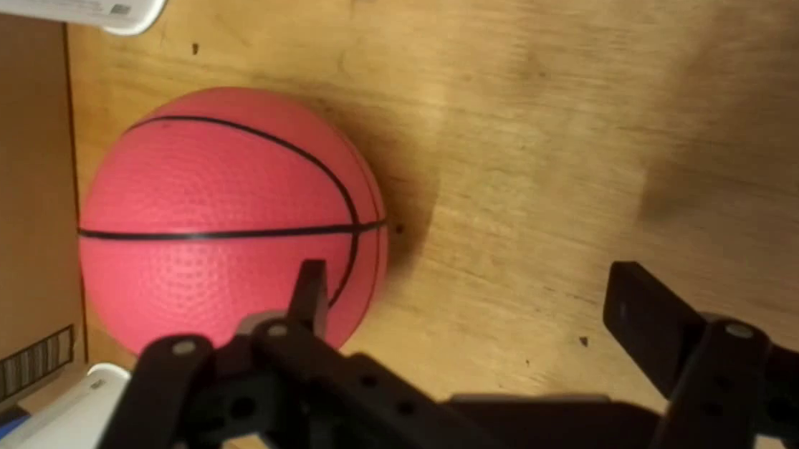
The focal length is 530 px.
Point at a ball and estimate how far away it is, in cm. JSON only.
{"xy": [217, 182], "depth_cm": 17.8}
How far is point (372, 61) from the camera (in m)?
0.23
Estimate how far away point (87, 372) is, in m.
0.41
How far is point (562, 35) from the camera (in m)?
0.19
